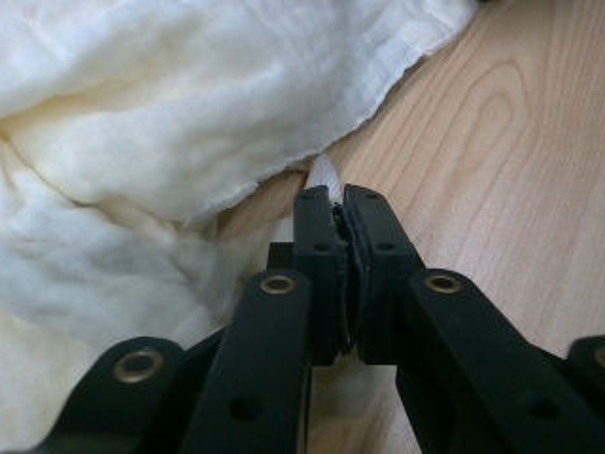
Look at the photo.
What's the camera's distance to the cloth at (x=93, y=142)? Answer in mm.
~96 millimetres

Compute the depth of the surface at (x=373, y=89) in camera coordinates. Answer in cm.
~11.7 centimetres

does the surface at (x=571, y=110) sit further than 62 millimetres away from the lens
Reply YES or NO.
YES

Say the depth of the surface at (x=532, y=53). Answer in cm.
~13.4 centimetres

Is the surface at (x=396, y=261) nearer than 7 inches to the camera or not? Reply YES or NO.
YES

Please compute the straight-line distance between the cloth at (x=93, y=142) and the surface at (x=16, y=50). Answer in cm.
~3.0 centimetres

